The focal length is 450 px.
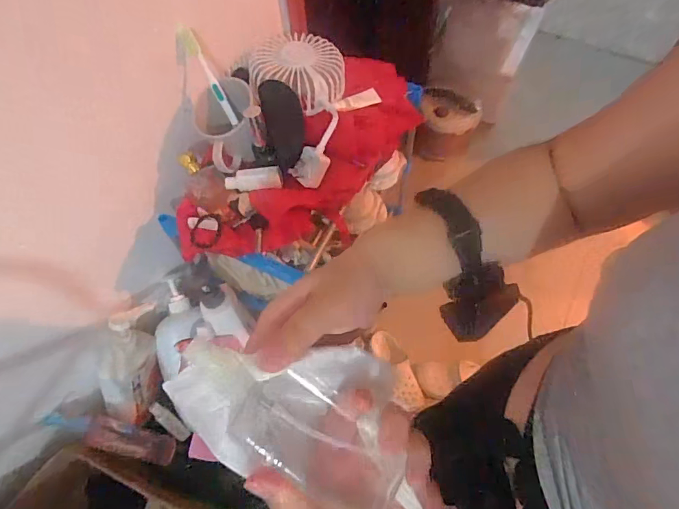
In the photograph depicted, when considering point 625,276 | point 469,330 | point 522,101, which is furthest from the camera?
point 522,101

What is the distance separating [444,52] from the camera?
1.672 metres

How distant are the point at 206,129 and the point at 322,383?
49.9cm

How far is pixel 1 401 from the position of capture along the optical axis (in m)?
0.573

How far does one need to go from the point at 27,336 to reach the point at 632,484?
0.630 metres

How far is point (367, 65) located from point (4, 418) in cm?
72.0

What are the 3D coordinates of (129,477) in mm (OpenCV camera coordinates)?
(-313, 333, 680)

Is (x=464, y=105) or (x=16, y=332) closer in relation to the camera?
(x=16, y=332)

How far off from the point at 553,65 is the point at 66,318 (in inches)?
79.52

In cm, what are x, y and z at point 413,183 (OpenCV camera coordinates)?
(29.8, -28.4, 182.1)

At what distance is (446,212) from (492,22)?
5.155ft

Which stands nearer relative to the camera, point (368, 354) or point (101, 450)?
point (368, 354)

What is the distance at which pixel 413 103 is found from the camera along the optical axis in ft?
2.421

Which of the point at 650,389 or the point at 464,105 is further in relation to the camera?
the point at 464,105

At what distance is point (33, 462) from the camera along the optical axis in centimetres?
65.9

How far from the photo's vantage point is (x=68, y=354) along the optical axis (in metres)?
0.653

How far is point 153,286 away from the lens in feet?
2.468

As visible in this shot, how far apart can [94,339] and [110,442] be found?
157 mm

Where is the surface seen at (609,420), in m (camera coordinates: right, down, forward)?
(0.153, 0.094, 0.257)

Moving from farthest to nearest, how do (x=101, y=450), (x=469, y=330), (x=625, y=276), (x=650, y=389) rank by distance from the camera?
(x=101, y=450)
(x=469, y=330)
(x=625, y=276)
(x=650, y=389)

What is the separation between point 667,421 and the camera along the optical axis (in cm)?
20.8

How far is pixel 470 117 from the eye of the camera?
1669 millimetres

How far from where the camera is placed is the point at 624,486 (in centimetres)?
24.1
